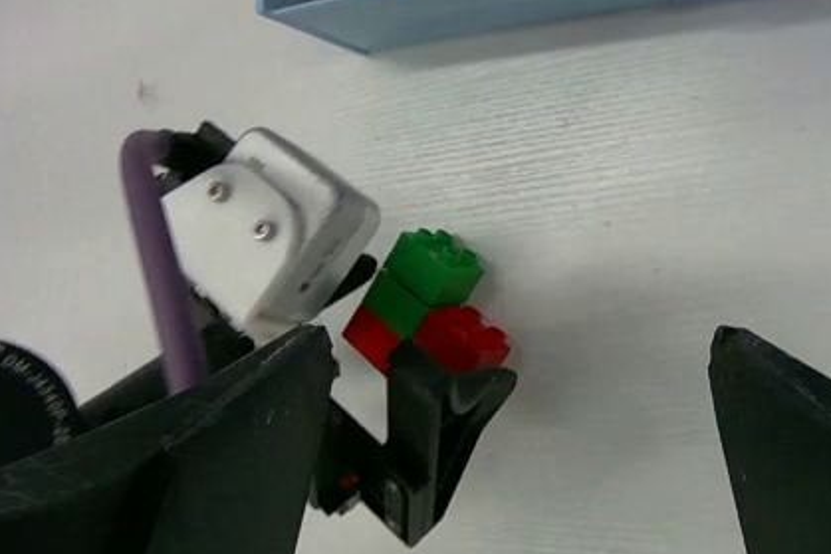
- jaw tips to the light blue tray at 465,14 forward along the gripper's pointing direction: 21.6 cm
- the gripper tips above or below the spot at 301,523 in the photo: above
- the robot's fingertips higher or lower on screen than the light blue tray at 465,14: lower
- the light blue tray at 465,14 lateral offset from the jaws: left: 2.4 cm
